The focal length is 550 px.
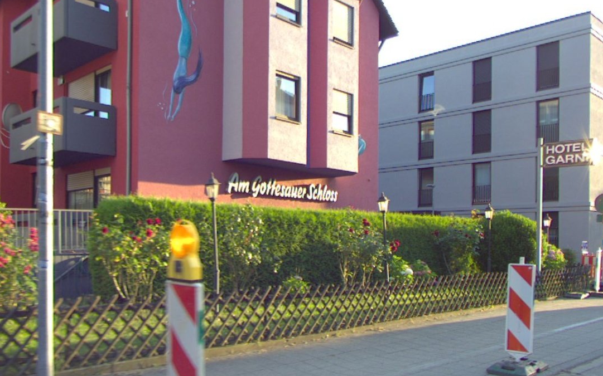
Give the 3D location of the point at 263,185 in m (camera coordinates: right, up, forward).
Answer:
(-1.18, 0.06, 17.03)

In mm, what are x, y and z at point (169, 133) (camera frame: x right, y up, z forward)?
(-3499, 1412, 14516)

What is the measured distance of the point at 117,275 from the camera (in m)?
9.62

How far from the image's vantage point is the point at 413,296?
12.7m

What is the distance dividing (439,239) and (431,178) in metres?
21.5

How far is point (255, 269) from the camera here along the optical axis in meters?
11.7

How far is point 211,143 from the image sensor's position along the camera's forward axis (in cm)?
1554

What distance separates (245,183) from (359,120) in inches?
189

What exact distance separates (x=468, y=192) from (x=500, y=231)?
17324 millimetres

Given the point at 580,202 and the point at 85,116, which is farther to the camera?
the point at 580,202

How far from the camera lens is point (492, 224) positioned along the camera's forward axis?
1760 cm

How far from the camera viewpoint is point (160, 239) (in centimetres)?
832

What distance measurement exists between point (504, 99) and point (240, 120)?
72.9 ft

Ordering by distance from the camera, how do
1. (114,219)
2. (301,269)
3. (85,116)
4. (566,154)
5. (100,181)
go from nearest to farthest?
(114,219)
(301,269)
(85,116)
(100,181)
(566,154)

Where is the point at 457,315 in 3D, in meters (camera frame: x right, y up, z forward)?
(2.97, -2.39, 11.12)

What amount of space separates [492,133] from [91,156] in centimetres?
2531

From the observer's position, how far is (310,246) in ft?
42.7

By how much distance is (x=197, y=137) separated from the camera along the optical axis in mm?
15264

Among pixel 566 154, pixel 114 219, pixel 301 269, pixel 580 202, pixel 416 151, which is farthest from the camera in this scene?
pixel 416 151

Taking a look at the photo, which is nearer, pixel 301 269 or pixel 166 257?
pixel 166 257

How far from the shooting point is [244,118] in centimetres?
1553

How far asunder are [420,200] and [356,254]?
2511 centimetres
